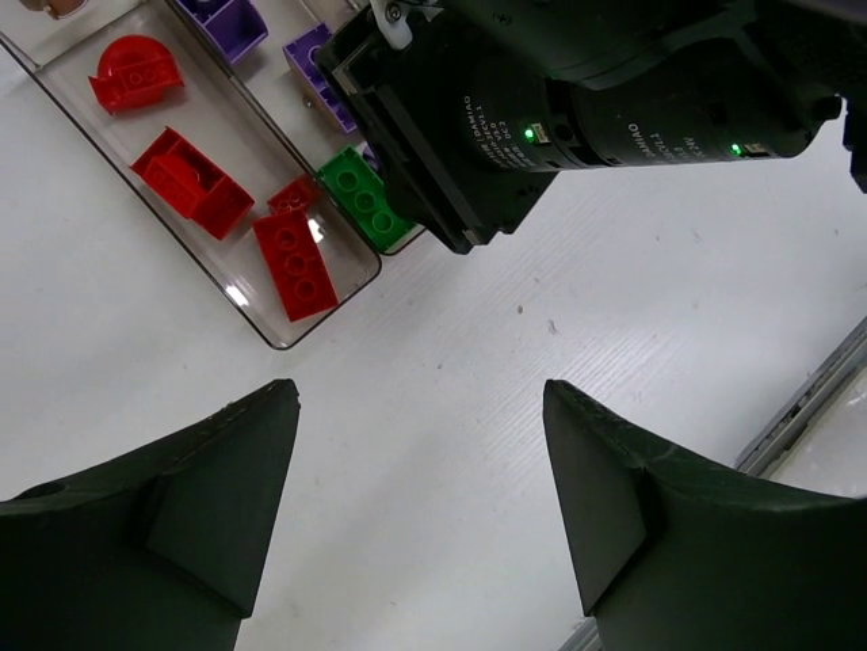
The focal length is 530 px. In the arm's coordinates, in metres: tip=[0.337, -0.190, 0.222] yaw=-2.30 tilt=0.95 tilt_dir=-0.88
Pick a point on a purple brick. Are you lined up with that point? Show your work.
Purple brick: pixel (300, 53)
Spot straight below the gripper: (367, 372)
Gap right in the picture ≈ -0.043 m
Gap up in the picture ≈ 0.195 m
Picture right, in the arm's axes = (cos(yaw), sin(yaw)) = (cos(-2.30), sin(-2.30)) = (-0.666, -0.746)
Picture up, in the arm's axes = (-sin(yaw), cos(yaw)) = (0.746, -0.666)
Move = gap right × picture right + gap up × picture up = -0.043 × (-0.666, -0.746) + 0.195 × (0.746, -0.666) = (0.174, -0.098) m
Goal = tip + move = (0.337, -0.190) + (0.174, -0.098) = (0.511, -0.288) m
Distance to move = √(0.174² + (-0.098)²) = 0.200 m
Lined up (within 0.02 m)? 0.200 ≥ 0.02, so no
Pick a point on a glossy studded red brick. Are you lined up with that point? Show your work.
Glossy studded red brick: pixel (295, 265)
Spot straight below the gripper: (367, 372)
Gap right in the picture ≈ -0.045 m
Gap up in the picture ≈ 0.066 m
Picture right, in the arm's axes = (cos(yaw), sin(yaw)) = (cos(-2.30), sin(-2.30)) = (-0.666, -0.746)
Picture up, in the arm's axes = (-sin(yaw), cos(yaw)) = (0.746, -0.666)
Move = gap right × picture right + gap up × picture up = -0.045 × (-0.666, -0.746) + 0.066 × (0.746, -0.666) = (0.079, -0.010) m
Goal = tip + move = (0.337, -0.190) + (0.079, -0.010) = (0.416, -0.200) m
Distance to move = √(0.079² + (-0.010)²) = 0.080 m
Lined up (within 0.02 m)? 0.080 ≥ 0.02, so no
